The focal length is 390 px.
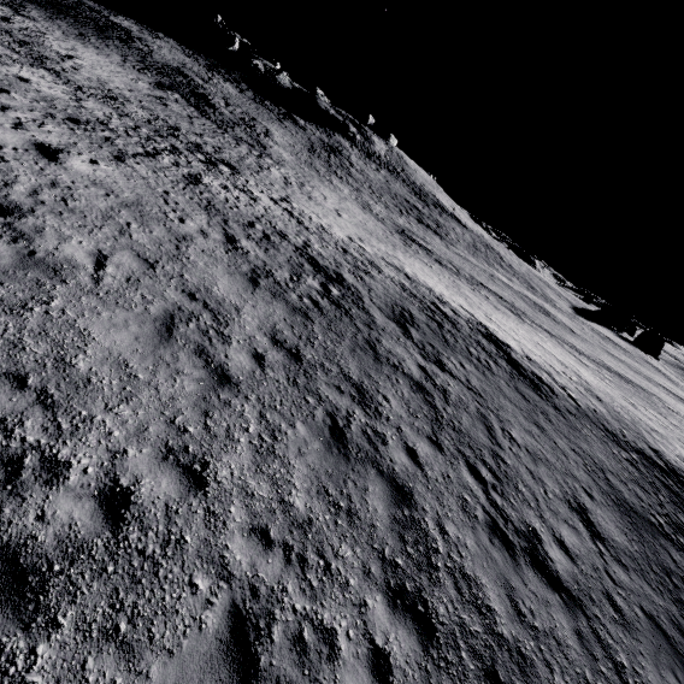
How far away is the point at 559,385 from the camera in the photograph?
1806 centimetres

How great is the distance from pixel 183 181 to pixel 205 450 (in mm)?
13592

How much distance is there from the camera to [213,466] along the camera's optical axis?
612 cm

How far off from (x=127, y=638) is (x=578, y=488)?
11.6 metres

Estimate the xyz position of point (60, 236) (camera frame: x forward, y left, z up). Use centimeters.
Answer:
(859, 608, 229)

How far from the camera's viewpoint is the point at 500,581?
23.5 ft

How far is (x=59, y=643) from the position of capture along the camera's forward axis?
3.88m

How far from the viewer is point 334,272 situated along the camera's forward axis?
51.7ft

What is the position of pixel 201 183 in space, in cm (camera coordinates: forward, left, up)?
(1707, 610, 694)

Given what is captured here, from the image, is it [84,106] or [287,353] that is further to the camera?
[84,106]

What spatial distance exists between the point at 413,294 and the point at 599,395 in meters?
11.5

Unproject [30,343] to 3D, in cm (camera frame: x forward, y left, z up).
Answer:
(617, 482, -3)

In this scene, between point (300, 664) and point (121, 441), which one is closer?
point (300, 664)

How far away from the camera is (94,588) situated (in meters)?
4.32

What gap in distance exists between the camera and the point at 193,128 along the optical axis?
97.1 ft

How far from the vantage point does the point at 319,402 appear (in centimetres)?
854

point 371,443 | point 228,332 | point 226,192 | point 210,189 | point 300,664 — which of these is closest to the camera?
point 300,664

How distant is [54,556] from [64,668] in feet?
3.55

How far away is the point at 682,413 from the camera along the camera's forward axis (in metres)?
30.7

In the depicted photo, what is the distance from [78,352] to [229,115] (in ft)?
148

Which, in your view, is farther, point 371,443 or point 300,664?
point 371,443

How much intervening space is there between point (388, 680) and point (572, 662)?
12.7ft

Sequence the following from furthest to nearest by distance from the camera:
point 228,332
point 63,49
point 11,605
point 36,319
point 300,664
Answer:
point 63,49, point 228,332, point 36,319, point 300,664, point 11,605
